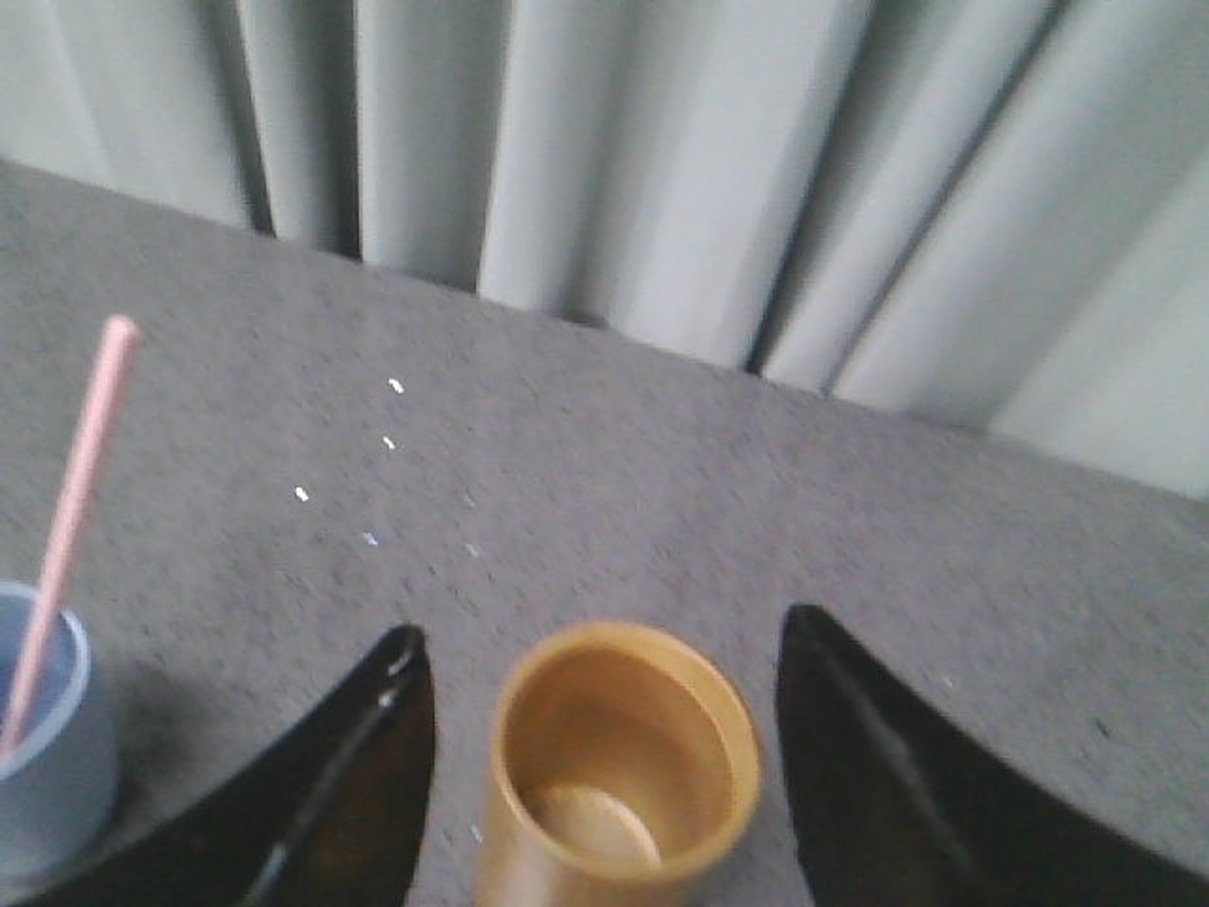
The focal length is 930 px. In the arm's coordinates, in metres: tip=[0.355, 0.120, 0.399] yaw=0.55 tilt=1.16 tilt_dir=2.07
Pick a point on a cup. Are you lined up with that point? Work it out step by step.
Cup: at (624, 783)
Spot straight below the gripper: below the picture
Offset right in the picture ≈ 0.028 m
Offset up in the picture ≈ 0.105 m
Picture right, in the arm's axes = (cos(yaw), sin(yaw)) = (cos(0.55), sin(0.55)) = (0.853, 0.523)
Picture up, in the arm's axes = (-sin(yaw), cos(yaw)) = (-0.523, 0.853)
Move = offset right × picture right + offset up × picture up = 0.028 × (0.853, 0.523) + 0.105 × (-0.523, 0.853) = (-0.031, 0.104) m
Goal = tip + move = (0.355, 0.120) + (-0.031, 0.104) = (0.324, 0.224) m
Distance to move = √((-0.031)² + 0.104²) = 0.109 m
Lined up (within 0.02 m)? 0.109 ≥ 0.02, so no
